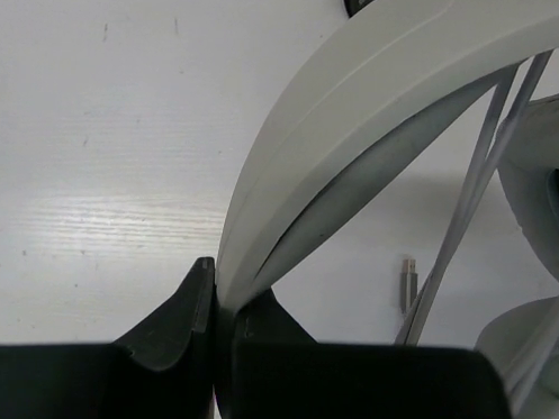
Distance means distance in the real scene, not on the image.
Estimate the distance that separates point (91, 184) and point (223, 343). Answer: My estimate is 32.0 cm.
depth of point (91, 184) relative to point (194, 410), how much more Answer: The gap is 31.0 cm.
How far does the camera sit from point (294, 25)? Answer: Estimated at 40.9 cm.
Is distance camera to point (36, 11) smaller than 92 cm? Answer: yes
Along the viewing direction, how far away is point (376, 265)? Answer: It's 39.5 cm away.
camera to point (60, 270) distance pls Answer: About 37.0 cm from the camera.
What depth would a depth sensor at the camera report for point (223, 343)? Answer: Approximately 10.3 cm.
